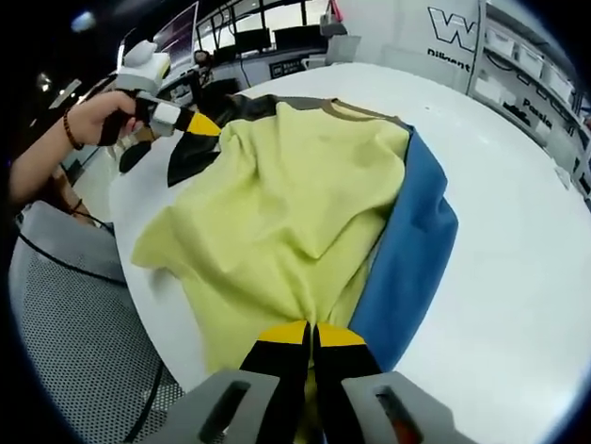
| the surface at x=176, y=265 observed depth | 13.4 cm |
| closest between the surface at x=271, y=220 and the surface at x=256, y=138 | the surface at x=271, y=220 |
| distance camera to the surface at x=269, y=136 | 22.6 cm |
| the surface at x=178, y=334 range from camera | 11.9 cm |
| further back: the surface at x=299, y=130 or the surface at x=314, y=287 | the surface at x=299, y=130 |
